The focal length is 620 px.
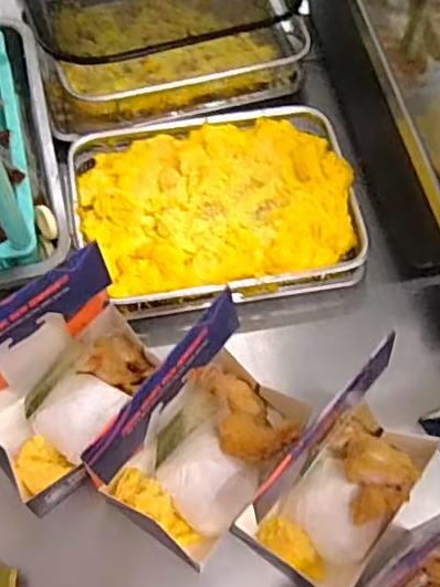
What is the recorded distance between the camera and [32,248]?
0.623 m

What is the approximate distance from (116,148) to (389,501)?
0.477 meters

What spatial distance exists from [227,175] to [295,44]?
0.736 ft

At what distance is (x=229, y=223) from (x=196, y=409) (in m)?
0.225

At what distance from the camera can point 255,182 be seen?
2.385 feet

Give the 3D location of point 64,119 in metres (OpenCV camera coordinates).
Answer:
(-0.189, -0.203, 0.787)

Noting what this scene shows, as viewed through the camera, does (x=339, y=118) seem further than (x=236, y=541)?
Yes

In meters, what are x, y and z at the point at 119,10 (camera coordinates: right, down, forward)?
(-0.129, -0.354, 0.856)

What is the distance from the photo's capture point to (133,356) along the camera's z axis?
59.6cm

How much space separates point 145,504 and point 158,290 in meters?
0.219

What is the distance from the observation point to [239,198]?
0.725 meters

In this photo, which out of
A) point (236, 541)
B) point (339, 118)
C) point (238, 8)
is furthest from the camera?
point (238, 8)

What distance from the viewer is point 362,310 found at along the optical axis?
0.676m

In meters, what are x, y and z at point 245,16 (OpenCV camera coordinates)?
(0.034, -0.357, 0.883)

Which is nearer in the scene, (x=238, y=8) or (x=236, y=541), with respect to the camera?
(x=236, y=541)

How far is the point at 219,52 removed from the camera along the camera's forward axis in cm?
82.7

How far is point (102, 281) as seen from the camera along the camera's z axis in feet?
1.767

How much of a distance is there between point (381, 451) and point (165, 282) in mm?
269

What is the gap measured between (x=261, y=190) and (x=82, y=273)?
0.923 ft

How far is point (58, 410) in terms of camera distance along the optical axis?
1.802ft

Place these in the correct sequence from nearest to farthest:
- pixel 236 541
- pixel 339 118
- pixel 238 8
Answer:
pixel 236 541 < pixel 339 118 < pixel 238 8

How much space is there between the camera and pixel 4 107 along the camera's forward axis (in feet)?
2.331
